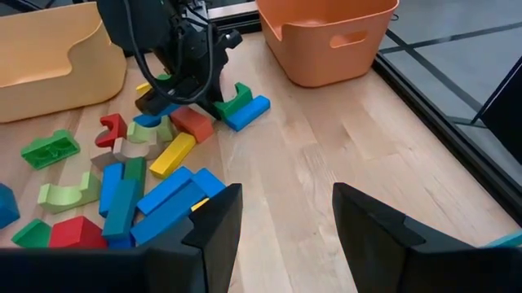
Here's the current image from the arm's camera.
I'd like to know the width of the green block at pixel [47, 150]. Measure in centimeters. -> 3.8
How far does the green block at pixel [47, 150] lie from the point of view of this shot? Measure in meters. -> 0.387
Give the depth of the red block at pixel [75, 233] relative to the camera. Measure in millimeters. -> 254
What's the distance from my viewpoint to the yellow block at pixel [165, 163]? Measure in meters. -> 0.360
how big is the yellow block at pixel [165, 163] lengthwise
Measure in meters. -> 0.077
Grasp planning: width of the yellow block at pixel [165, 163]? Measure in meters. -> 0.028
